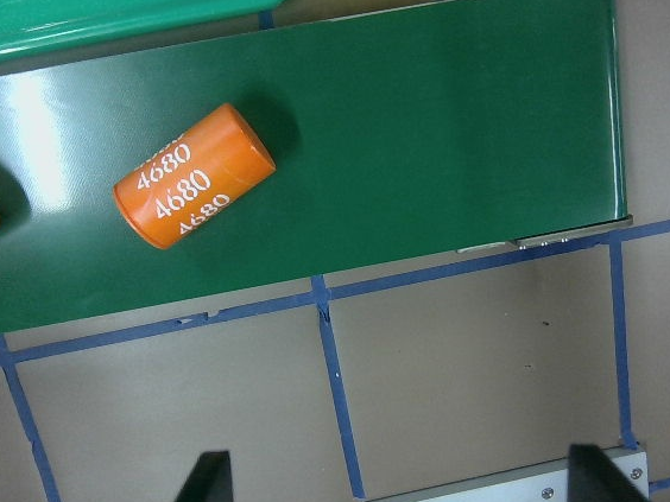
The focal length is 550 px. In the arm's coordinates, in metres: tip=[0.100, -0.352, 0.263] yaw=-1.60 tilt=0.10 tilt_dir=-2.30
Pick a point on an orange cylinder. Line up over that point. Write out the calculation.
Orange cylinder: pixel (219, 159)
Going straight down, the gripper lands at: (343, 276)
Offset right in the picture ≈ -0.072 m
Offset up in the picture ≈ 0.089 m
Picture right, in the arm's axes = (cos(yaw), sin(yaw)) = (cos(-1.60), sin(-1.60)) = (-0.029, -1.000)
Picture up, in the arm's axes = (-sin(yaw), cos(yaw)) = (1.000, -0.029)
Move = offset right · picture right + offset up · picture up = -0.072 · (-0.029, -1.000) + 0.089 · (1.000, -0.029) = (0.091, 0.069) m
Goal = tip + move = (0.100, -0.352) + (0.091, 0.069) = (0.191, -0.283) m
Distance to move = √(0.091² + 0.069²) = 0.114 m
Lined up already (within 0.02 m)? 0.114 ≥ 0.02, so no
